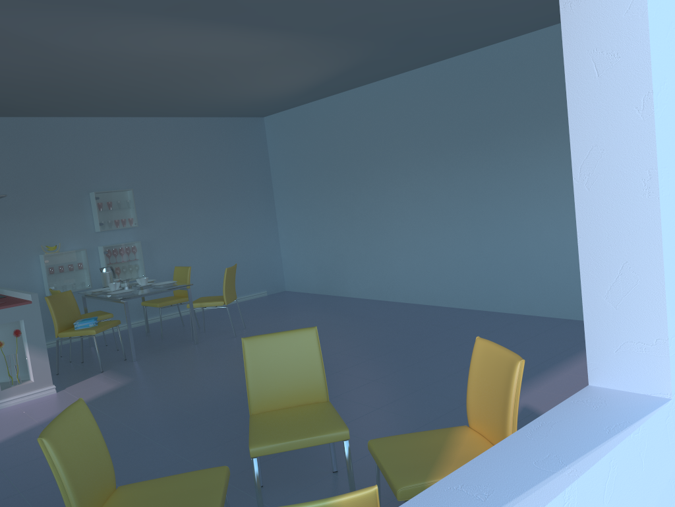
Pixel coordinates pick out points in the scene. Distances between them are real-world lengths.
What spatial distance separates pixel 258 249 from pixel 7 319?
13.5 ft

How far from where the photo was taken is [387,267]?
6.73 meters

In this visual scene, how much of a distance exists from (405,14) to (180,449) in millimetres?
3231

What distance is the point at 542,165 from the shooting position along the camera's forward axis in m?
5.08

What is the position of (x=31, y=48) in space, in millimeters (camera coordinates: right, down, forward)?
(-2067, -1385, 3955)

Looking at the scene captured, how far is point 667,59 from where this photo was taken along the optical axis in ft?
4.46

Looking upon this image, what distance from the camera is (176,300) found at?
629 centimetres

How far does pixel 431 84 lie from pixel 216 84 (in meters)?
2.17

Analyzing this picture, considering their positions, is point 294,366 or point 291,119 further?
point 291,119

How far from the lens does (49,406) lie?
426 cm

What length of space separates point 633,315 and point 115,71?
4.56m

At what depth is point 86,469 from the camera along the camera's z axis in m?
1.83

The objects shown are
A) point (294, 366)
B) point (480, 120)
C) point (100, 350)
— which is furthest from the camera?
point (100, 350)

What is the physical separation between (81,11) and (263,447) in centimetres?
271

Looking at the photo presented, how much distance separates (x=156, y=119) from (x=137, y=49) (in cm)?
308

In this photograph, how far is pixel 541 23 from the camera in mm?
4876

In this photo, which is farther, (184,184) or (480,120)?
(184,184)

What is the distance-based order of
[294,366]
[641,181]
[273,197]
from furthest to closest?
[273,197]
[294,366]
[641,181]

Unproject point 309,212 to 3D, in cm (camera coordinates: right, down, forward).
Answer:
(-37, -54, 777)

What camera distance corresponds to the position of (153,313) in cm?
720

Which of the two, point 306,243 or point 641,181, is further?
point 306,243

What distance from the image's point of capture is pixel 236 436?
3301 mm

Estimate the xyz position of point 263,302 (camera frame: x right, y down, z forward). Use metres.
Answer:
(-0.99, 0.64, 7.78)
